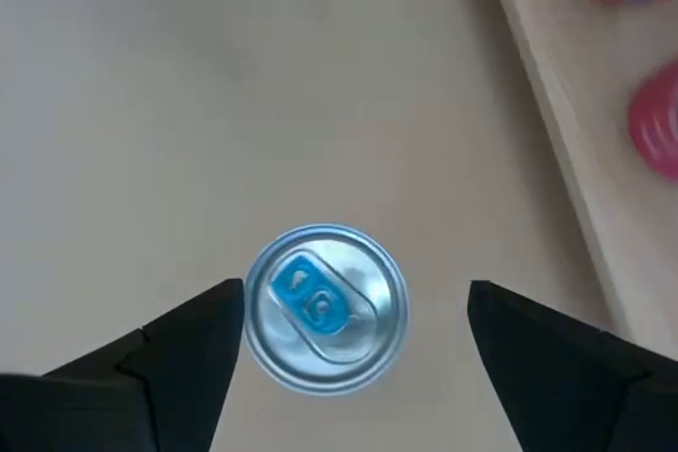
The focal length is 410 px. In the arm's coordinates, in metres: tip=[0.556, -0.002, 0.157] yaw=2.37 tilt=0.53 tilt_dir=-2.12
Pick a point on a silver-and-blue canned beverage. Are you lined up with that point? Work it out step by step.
Silver-and-blue canned beverage: at (325, 324)
Where the gripper would land: (369, 294)
Error right in the image ~ -0.012 m
Error up in the image ~ -0.009 m
Image right, in the arm's axes = (cos(yaw), sin(yaw)) = (cos(2.37), sin(2.37)) = (-0.717, 0.697)
Image up, in the arm's axes = (-sin(yaw), cos(yaw)) = (-0.697, -0.717)
Move = error right * image right + error up * image up = -0.012 * (-0.717, 0.697) + (-0.009) * (-0.697, -0.717) = (0.015, -0.002) m
Target = tip + move = (0.556, -0.002) + (0.015, -0.002) = (0.571, -0.004) m
Distance to move = sqrt(0.015**2 + (-0.002)**2) = 0.015 m
Lined up (within 0.02 m)? 0.015 < 0.02, so yes
